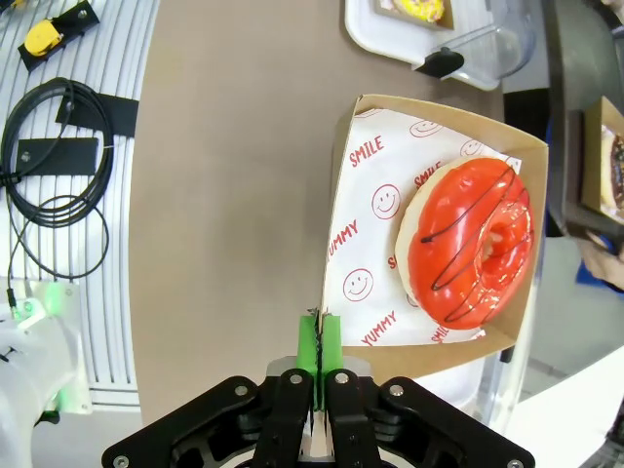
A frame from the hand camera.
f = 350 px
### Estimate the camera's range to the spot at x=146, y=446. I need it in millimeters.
71

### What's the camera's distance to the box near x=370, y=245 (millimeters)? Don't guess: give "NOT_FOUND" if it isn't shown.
164

